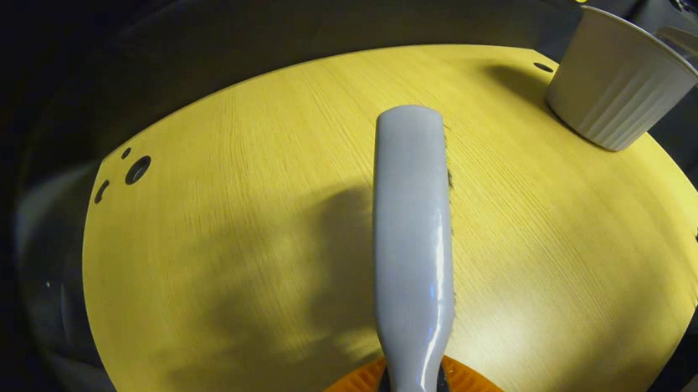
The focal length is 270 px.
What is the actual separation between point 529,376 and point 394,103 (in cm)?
32.1

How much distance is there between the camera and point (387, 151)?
12.4 centimetres

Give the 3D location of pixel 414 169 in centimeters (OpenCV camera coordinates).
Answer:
(2.8, -1.4, 11.5)

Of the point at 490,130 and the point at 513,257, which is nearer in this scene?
the point at 513,257

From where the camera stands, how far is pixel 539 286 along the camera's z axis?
155 mm

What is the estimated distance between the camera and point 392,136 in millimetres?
127

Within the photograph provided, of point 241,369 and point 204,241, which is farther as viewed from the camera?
point 204,241

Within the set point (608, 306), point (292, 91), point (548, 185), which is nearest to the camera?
point (608, 306)

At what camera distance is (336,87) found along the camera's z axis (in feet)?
1.001

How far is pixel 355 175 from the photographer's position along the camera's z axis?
0.750 ft

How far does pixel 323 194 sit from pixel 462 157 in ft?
0.432

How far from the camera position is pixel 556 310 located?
14.1cm

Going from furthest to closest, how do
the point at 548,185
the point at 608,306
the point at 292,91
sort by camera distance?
the point at 292,91
the point at 548,185
the point at 608,306

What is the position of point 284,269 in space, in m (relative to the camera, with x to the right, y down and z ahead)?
(-0.048, 0.058, 0.184)

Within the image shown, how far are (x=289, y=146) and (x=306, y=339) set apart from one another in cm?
19.1

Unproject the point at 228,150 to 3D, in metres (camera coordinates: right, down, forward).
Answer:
(-0.129, -0.057, 0.261)

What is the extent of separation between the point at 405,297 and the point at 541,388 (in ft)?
0.515

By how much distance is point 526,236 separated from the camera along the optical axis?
0.180 metres

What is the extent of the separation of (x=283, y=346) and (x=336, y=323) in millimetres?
43

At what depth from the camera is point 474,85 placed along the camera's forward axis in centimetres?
30.5

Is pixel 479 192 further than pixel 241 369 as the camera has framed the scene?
Yes

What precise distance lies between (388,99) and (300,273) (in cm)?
22.7

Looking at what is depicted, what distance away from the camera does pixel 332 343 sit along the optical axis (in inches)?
5.98
